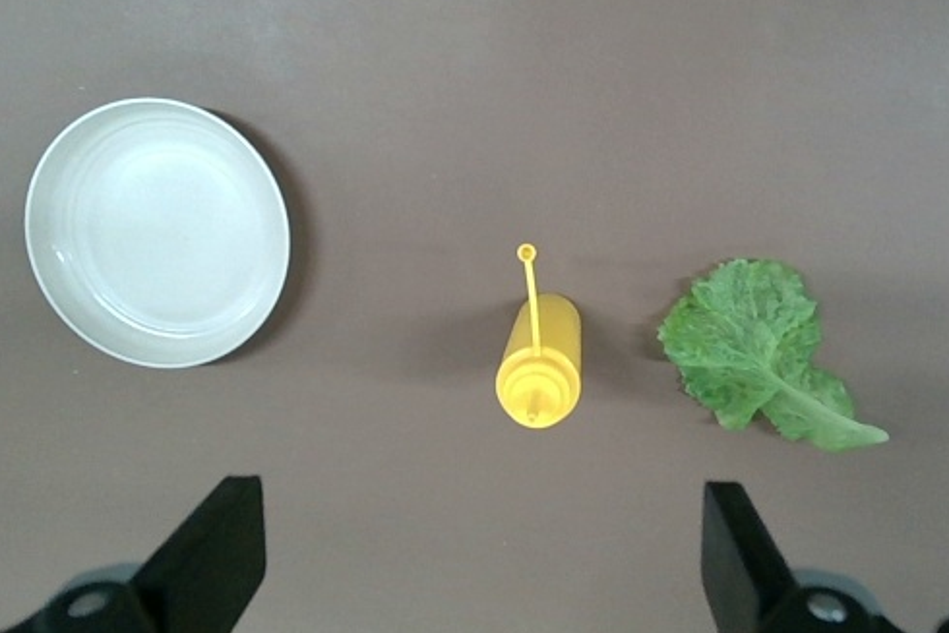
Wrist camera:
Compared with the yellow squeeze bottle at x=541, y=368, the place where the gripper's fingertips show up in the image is lower.
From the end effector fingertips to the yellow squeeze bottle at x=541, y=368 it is 249 mm.
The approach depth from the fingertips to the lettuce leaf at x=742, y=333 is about 365 mm.
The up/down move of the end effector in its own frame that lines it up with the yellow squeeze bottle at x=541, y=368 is 47 mm down.
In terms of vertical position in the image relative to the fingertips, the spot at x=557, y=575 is further down.
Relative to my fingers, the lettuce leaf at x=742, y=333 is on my right.
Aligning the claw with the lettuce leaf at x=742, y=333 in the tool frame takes 159 mm right and 60 mm down.
